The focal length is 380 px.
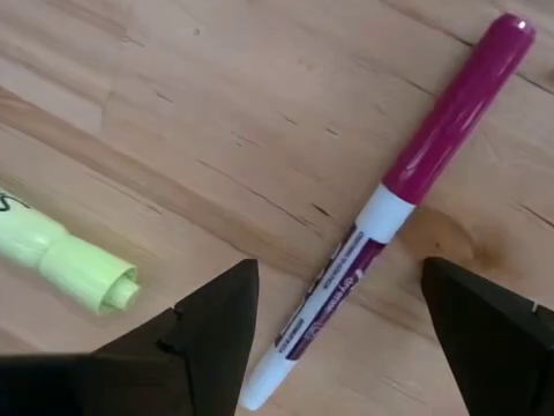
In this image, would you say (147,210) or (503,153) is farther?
(147,210)

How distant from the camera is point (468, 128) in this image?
3.09 inches

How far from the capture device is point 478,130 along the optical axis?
8.4cm

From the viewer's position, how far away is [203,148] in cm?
10.4

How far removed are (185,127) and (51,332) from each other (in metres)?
0.094

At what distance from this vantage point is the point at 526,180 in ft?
0.277

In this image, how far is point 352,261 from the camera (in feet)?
0.307

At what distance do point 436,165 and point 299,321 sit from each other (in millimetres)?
56

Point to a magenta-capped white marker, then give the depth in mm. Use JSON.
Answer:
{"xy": [397, 210], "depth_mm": 86}

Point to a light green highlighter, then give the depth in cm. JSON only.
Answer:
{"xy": [34, 236], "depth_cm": 11.8}

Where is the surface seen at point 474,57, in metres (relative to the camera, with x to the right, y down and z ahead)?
(0.042, -0.032, 0.075)

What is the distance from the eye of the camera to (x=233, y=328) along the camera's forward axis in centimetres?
8.1

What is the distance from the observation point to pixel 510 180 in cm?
8.6

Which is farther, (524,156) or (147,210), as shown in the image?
(147,210)

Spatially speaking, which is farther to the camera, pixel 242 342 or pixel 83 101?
pixel 83 101

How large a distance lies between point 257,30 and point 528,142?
2.74 inches

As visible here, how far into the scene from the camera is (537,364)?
0.057 metres

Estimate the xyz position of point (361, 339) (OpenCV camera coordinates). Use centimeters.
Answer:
(2.6, 3.9, 11.0)

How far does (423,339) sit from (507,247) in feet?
0.116
